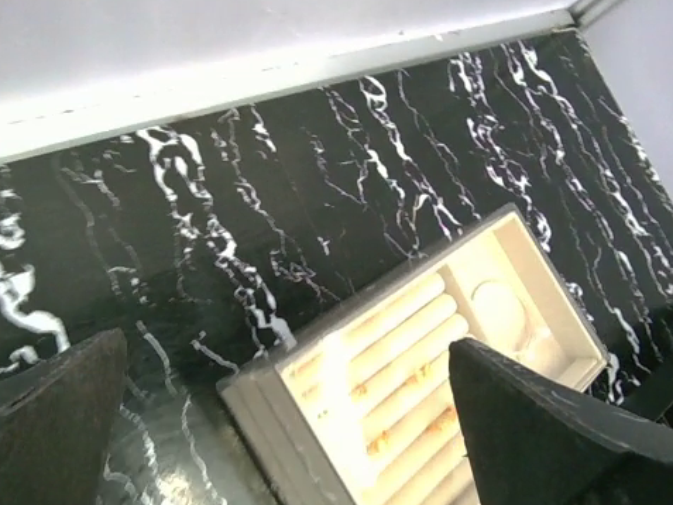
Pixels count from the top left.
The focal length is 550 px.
Operator: Along the viewing direction, how far away is point (613, 161) (m)? No need to be exact.
Robot: 0.69 m
Operator: Along the viewing direction, how far away is point (333, 105) (m)? No need to be exact.
Robot: 0.50 m
Operator: Along the viewing direction, how far away is point (205, 351) (m)? No need to be exact.
Robot: 0.37 m
Operator: Along the viewing direction, how far away is point (253, 342) (m)? No need to be exact.
Robot: 0.39 m
